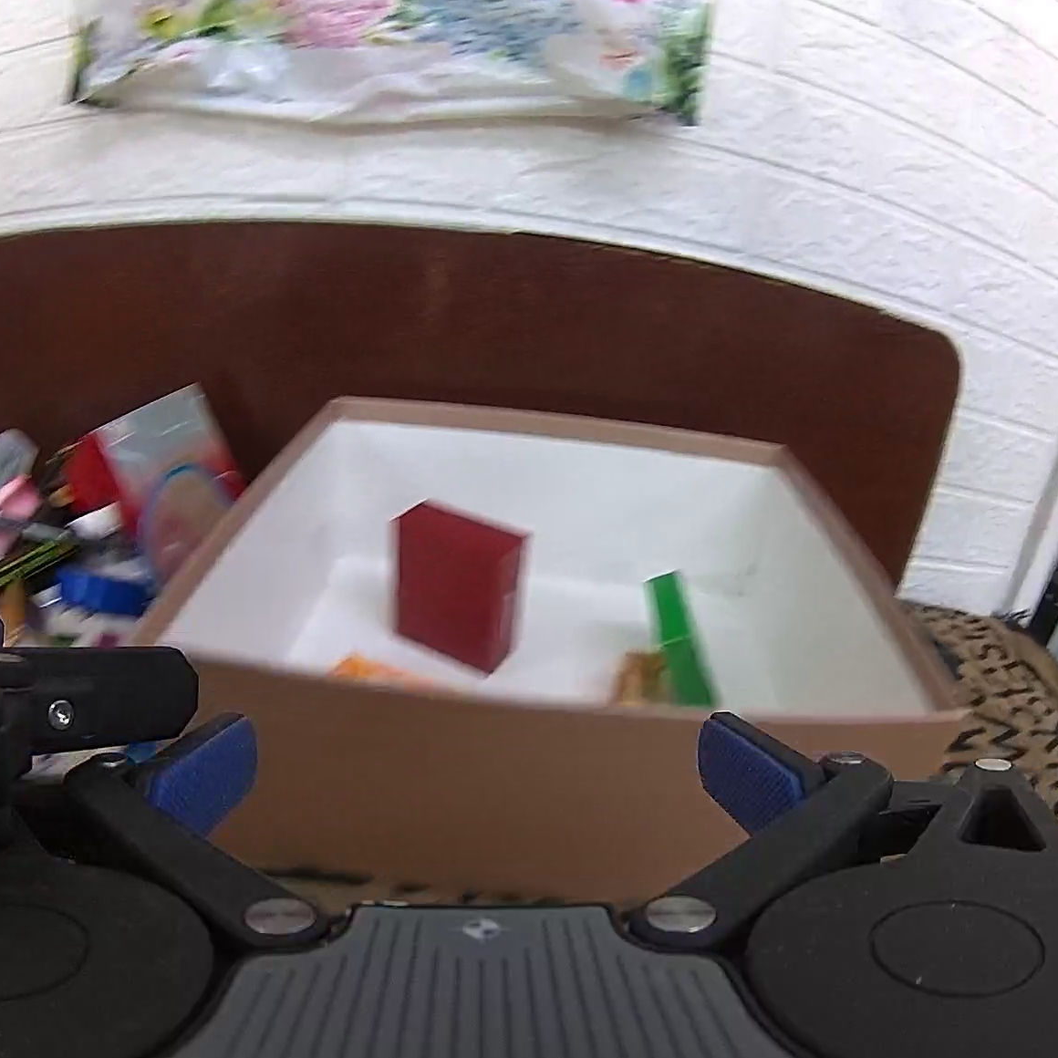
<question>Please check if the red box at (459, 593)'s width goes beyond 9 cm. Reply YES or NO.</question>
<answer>NO</answer>
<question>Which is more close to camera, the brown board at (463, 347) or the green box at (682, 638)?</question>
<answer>The green box</answer>
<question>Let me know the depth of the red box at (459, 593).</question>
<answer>37.3 cm</answer>
